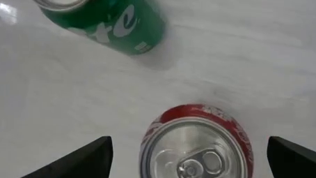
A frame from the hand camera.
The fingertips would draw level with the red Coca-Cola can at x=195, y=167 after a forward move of 6 mm.
